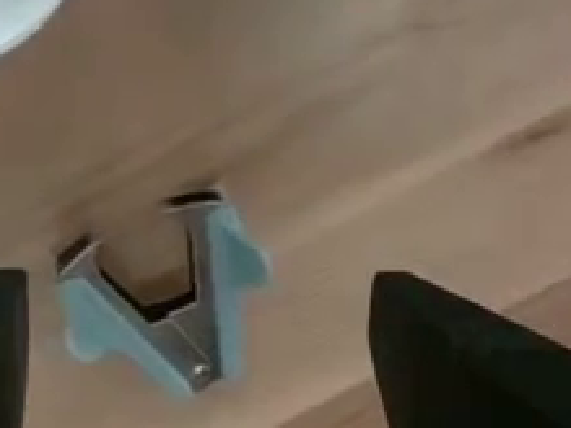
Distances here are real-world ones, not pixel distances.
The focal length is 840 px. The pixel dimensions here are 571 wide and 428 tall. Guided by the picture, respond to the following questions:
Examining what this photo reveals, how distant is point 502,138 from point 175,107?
0.289 ft

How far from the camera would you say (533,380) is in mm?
80

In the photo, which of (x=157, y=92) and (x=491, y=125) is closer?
(x=157, y=92)

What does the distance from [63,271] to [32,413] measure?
0.171 feet

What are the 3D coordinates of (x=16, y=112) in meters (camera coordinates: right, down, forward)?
(-0.067, -0.025, 0.202)

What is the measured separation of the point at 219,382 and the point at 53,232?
62mm

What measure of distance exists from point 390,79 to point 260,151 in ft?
0.126

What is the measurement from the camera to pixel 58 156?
0.208 metres

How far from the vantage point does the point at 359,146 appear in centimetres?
22.7

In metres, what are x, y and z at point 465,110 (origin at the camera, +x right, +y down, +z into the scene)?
(0.046, -0.028, 0.232)

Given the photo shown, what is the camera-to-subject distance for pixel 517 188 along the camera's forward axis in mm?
241

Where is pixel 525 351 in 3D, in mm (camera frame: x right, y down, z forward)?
(22, 13, 86)

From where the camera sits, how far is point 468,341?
3.48 inches

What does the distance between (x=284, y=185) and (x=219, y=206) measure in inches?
1.20

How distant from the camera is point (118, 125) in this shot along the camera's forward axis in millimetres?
210

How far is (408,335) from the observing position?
0.318ft

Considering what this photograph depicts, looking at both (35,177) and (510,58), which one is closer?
(35,177)

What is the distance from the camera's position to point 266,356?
0.769 feet

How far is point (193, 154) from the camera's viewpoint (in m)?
0.216

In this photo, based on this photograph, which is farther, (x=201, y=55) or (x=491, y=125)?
(x=491, y=125)

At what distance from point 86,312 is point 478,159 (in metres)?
0.113
